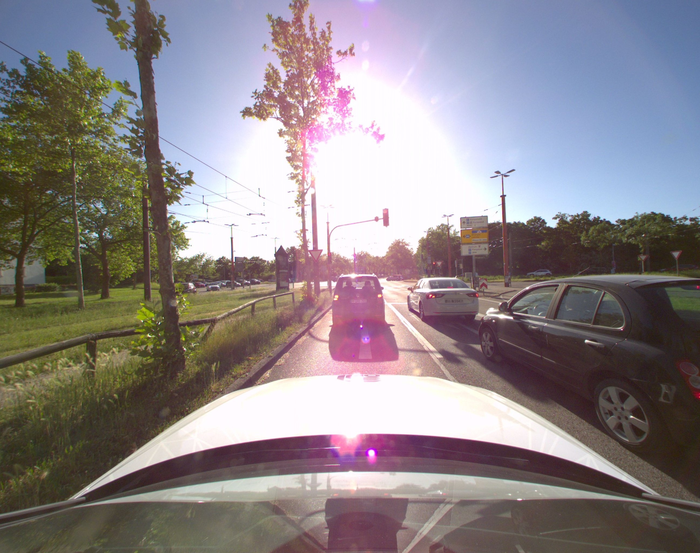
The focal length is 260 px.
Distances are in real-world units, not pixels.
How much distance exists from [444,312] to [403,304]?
562 cm

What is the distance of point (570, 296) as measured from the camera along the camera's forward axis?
10.6ft

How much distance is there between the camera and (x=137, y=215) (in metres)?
23.6

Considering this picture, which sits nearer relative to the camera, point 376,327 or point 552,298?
point 552,298

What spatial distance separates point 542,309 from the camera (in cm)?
378

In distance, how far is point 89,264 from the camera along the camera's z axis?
3522 centimetres

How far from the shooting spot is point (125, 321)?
905cm

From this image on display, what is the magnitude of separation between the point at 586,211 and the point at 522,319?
7830 cm

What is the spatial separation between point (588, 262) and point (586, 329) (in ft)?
244

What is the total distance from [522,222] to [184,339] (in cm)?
8119

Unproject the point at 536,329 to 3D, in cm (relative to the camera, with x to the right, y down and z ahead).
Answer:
(239, 70, 345)

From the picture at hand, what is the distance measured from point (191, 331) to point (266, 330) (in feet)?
9.57

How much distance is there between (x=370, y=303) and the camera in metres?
8.04

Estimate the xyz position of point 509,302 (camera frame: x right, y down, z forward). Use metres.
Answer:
(2.53, 0.44, 4.30)

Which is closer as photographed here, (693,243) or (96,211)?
(96,211)

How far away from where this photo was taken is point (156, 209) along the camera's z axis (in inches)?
141

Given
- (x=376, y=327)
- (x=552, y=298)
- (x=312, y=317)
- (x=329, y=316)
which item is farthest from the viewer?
(x=329, y=316)

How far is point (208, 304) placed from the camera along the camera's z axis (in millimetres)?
16120

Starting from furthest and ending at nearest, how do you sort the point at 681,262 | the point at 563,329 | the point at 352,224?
1. the point at 681,262
2. the point at 352,224
3. the point at 563,329

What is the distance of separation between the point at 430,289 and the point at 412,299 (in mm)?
2348

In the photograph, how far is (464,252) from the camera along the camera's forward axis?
2227 cm

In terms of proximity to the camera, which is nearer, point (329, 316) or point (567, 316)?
point (567, 316)

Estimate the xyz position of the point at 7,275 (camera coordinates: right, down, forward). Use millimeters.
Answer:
(-47431, 125, 35771)
